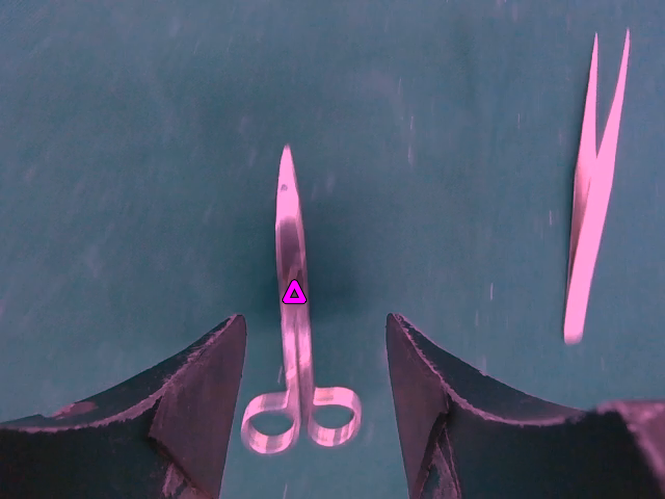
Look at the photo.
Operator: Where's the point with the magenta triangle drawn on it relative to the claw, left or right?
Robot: left
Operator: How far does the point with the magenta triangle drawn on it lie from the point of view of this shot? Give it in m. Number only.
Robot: 0.170
